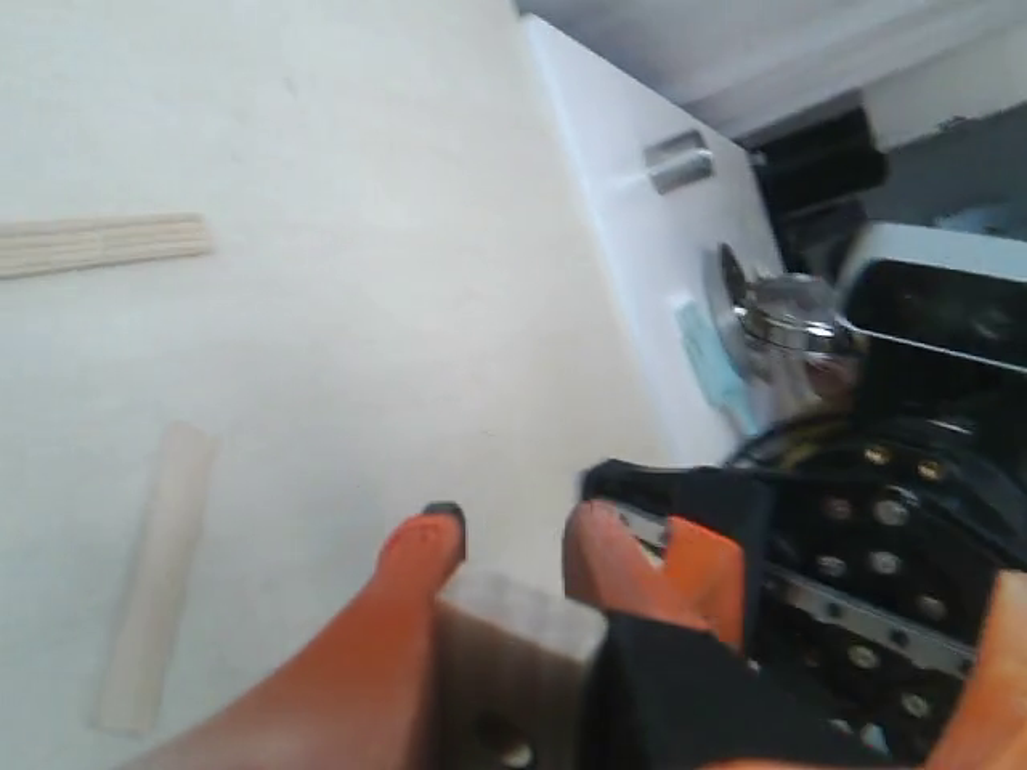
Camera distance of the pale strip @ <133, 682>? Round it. 26 cm
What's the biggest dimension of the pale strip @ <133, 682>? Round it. 11 cm
